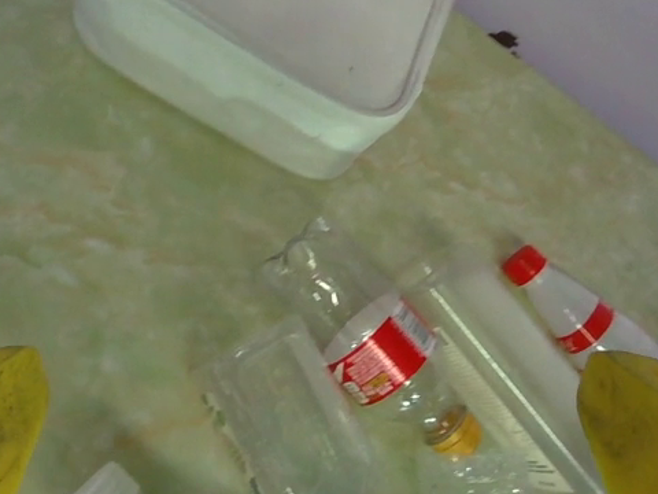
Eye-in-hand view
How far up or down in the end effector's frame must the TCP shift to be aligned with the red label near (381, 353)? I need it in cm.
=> Down by 15.1cm
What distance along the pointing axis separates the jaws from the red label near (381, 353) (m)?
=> ~0.137m
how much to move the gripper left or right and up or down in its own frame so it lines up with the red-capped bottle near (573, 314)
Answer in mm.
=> Right by 189mm, down by 205mm
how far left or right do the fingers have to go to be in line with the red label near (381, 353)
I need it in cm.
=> Right by 3.7cm
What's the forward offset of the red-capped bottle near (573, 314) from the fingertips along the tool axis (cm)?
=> ~22.5cm
